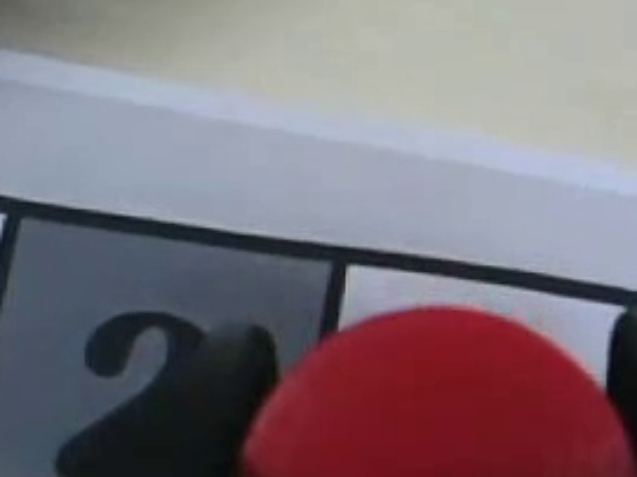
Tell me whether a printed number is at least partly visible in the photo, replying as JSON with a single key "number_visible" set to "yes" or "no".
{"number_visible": "yes"}
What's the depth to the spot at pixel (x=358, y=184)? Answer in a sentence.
The estimated depth of the spot at pixel (x=358, y=184) from the camera is 15.5 cm.
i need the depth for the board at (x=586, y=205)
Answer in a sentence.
The image puts the board at (x=586, y=205) at a depth of 15.0 cm.
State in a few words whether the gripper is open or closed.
Open, fingers spread apart
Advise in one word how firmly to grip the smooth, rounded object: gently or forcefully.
Gently
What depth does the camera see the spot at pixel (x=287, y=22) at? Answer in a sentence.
In camera coordinates, the spot at pixel (x=287, y=22) has a depth of 15.9 cm.
